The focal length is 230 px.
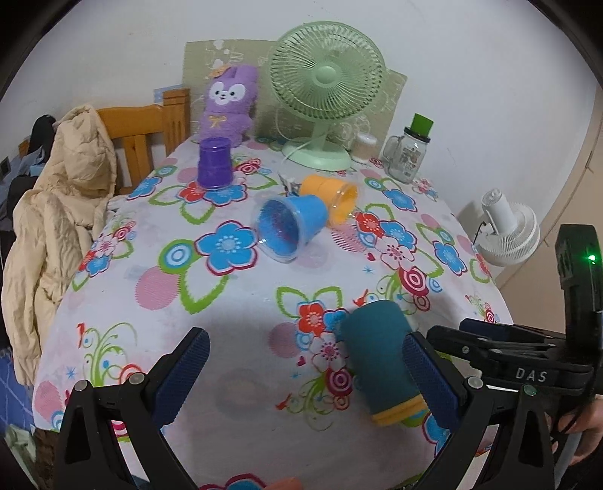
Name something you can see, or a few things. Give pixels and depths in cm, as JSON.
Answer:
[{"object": "desk", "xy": [233, 302], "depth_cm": 23.3}, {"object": "blue cup", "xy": [290, 226], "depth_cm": 29.4}, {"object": "purple cup", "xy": [214, 163], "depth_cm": 32.5}, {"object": "orange cup", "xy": [332, 197], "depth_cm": 30.5}]

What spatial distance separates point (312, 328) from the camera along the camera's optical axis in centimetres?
23.0

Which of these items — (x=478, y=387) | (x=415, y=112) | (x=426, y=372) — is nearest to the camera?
(x=478, y=387)

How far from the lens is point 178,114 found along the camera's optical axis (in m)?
0.446

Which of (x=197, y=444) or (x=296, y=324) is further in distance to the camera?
(x=296, y=324)

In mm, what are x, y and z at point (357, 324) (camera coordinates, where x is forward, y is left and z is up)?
(198, -48, -55)

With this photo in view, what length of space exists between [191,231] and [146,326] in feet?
0.478

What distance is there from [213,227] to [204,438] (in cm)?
25.6

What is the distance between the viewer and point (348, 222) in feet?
1.196

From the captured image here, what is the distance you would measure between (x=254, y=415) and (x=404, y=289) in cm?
23.8

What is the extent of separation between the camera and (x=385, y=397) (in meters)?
0.152

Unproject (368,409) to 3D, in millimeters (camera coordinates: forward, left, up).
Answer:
(180, -60, -138)

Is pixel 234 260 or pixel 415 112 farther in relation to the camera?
pixel 415 112

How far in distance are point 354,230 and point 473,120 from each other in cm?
64.4

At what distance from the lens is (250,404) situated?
0.168 metres

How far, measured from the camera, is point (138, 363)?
16.3cm

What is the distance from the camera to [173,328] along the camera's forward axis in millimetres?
197

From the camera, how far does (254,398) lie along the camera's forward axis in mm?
173
